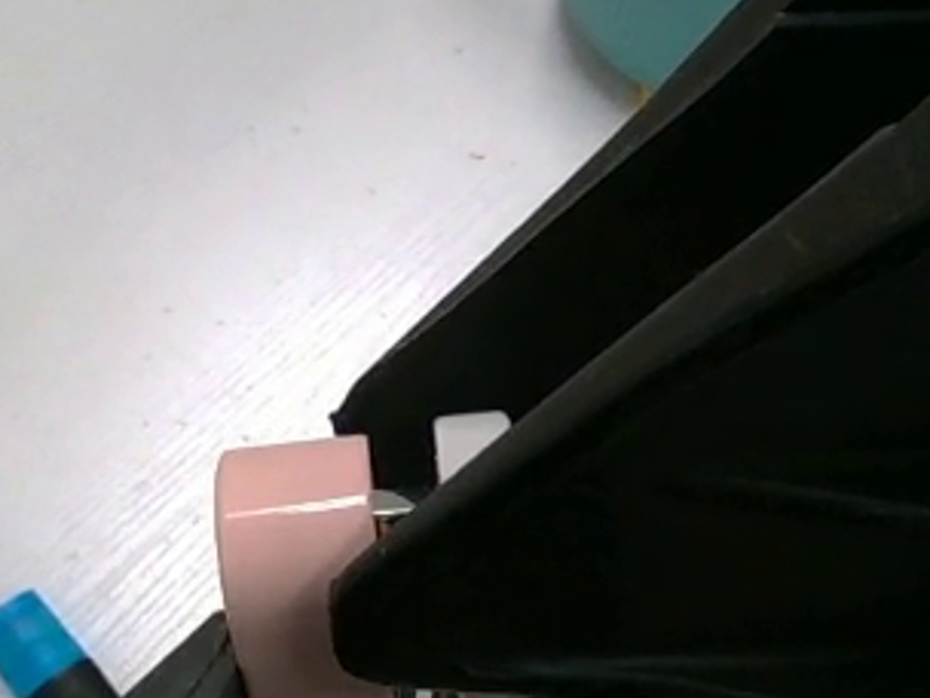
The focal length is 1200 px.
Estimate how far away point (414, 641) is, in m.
0.11
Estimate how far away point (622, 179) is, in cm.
11.9
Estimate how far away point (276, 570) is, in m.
0.12
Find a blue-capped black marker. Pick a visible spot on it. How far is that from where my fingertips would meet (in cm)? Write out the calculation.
Where the fingertips would meet: at (405, 644), depth ≈ 14.9 cm
Blue-capped black marker: at (59, 687), depth ≈ 39.6 cm
Forward = object depth − fingertip depth = 39.6 − 14.9 = 24.7 cm
Right of the fingertips ≈ -12.4 cm
Down from the fingertips ≈ 4.1 cm
Straight-line distance = √(forward² + right² + down²) = √(24.7² + (-12.4)² + 4.1²) = 27.9 cm
